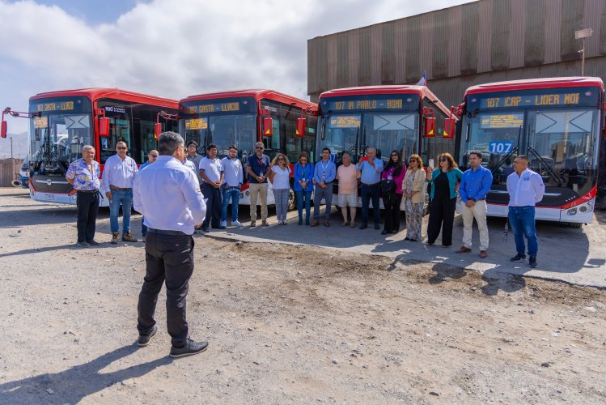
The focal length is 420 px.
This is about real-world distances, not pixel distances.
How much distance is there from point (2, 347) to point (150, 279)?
54.8 inches

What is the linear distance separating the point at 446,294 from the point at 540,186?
2.63m

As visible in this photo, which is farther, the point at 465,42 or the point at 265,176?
the point at 465,42

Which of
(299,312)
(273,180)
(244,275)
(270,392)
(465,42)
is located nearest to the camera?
(270,392)

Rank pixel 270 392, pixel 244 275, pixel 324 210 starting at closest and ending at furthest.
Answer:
pixel 270 392 < pixel 244 275 < pixel 324 210

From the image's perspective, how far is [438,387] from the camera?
306cm

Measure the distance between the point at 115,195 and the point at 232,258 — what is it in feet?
9.03

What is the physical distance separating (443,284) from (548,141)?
4.88m

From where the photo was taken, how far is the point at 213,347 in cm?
364

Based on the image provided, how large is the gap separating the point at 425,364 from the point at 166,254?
2.27 meters

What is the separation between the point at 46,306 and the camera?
4.53m

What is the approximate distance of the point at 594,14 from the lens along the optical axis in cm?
2011

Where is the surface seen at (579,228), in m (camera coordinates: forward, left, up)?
(9.93, -6.54, -0.60)

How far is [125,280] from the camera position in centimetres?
550

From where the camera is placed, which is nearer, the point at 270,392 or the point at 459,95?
the point at 270,392

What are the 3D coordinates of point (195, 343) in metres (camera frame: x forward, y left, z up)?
(3.58, 0.92, -1.20)

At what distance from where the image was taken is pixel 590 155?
324 inches

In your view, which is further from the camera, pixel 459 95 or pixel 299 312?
pixel 459 95

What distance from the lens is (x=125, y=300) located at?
4.79m

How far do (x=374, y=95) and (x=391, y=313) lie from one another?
6.36 metres

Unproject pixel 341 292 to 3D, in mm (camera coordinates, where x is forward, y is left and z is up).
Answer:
(5207, -471, -1118)

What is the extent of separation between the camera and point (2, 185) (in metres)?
24.0

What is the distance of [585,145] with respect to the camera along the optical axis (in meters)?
8.29
